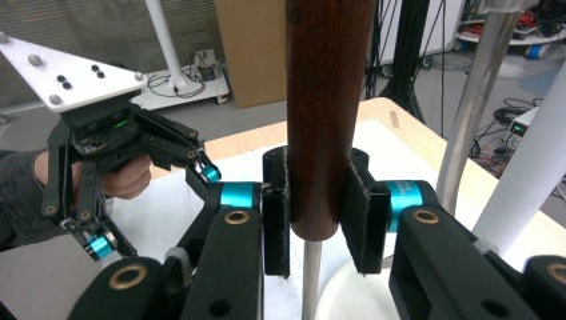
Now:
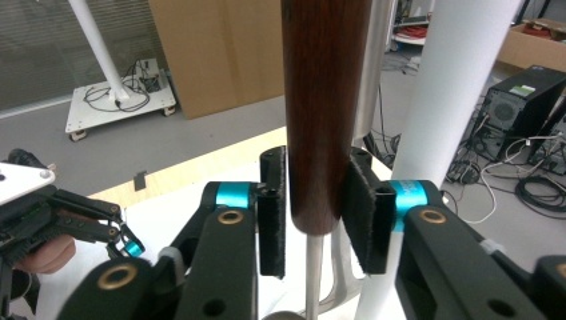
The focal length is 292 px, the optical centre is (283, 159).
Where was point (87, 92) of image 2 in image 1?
[149, 79]
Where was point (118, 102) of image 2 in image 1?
[176, 88]
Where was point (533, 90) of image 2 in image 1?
out of view
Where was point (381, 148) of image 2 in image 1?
hidden
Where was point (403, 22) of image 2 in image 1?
[470, 19]
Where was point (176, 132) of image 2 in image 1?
[227, 120]
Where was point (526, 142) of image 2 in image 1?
out of view
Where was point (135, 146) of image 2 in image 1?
hidden
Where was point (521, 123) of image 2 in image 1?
out of view
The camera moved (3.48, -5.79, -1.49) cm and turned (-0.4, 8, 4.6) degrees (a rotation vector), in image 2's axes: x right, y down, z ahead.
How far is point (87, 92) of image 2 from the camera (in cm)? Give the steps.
In image 1: (149, 79)
Lens distortion: small
Corrected for the turn = (149, 79) rotated by (0.4, -8, -4.6) degrees = (89, 84)
Disparity in y = 84 − 92 = -8 px, too small to triangulate
Depth by eye ≈ 212.7 cm
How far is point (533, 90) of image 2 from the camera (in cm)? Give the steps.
In image 1: out of view, so can't triangulate
Depth by eye ≈ 128.6 cm
